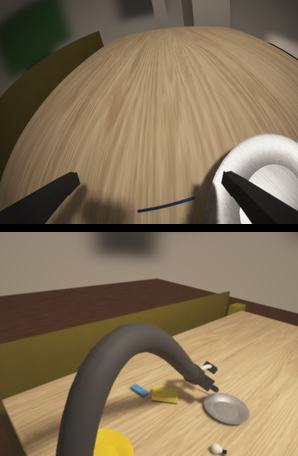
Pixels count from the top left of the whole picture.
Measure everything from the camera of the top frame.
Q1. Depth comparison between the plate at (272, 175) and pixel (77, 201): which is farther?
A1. pixel (77, 201)

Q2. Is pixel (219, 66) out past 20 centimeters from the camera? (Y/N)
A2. Y

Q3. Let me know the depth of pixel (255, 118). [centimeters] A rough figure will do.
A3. 13 centimeters

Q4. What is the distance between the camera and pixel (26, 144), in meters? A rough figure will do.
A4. 0.21 meters

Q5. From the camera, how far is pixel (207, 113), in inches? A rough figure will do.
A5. 6 inches

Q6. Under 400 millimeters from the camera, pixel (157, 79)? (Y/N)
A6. Y

